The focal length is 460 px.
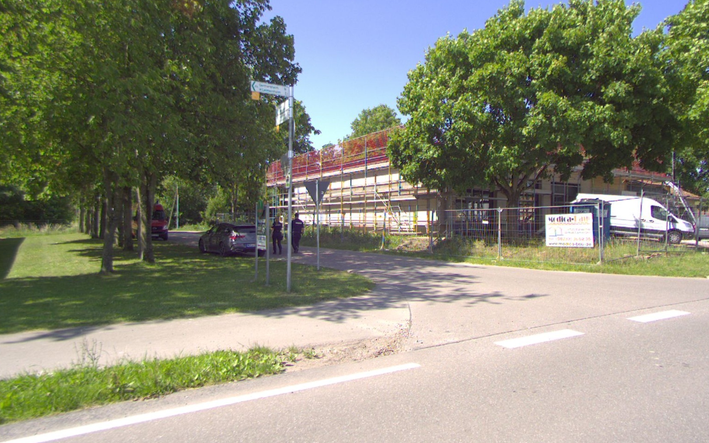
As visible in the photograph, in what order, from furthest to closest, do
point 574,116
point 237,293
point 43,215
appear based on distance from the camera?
point 43,215 → point 574,116 → point 237,293

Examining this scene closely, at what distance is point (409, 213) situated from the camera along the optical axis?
2791cm

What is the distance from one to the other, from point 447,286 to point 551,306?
2.50m

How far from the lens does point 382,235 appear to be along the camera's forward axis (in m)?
25.1

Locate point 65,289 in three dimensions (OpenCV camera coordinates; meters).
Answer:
(-6.33, 1.43, 9.79)

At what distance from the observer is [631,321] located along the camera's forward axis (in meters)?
6.78

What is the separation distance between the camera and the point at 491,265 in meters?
14.7

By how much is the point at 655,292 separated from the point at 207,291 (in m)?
9.05

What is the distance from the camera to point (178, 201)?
6900 centimetres

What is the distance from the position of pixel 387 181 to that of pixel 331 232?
16.0 feet

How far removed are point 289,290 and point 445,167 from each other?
11783 mm

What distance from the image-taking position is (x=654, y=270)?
13122 mm

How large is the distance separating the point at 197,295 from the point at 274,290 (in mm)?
1489

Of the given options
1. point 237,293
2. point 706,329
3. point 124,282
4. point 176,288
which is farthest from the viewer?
point 124,282

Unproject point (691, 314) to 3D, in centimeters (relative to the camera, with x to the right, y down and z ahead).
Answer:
(531, 141, 739)

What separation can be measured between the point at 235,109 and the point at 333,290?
22.1 ft

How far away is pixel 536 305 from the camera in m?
7.81

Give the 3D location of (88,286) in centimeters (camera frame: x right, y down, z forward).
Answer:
(-607, 143, 1021)

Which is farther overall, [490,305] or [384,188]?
[384,188]

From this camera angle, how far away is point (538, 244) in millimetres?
17955

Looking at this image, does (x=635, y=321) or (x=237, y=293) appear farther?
(x=237, y=293)

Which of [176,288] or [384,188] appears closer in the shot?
[176,288]

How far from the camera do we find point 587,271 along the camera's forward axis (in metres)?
12.9
